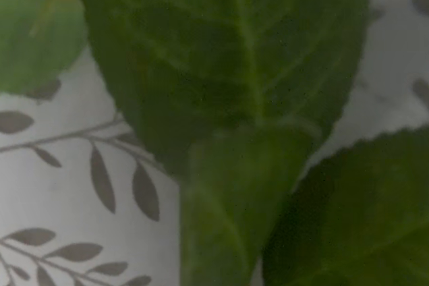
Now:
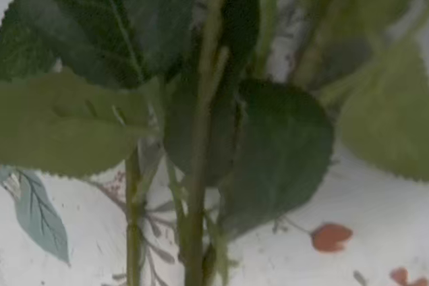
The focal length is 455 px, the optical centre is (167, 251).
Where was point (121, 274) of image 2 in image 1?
out of view
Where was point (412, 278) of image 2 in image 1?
out of view
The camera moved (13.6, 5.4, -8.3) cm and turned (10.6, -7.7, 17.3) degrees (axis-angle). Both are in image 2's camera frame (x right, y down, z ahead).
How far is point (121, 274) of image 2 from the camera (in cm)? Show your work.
Match in image 1: out of view, so can't triangulate
Depth by eye ≈ 15.7 cm
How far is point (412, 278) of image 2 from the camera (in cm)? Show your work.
Match in image 1: out of view, so can't triangulate
Depth by eye ≈ 13.8 cm
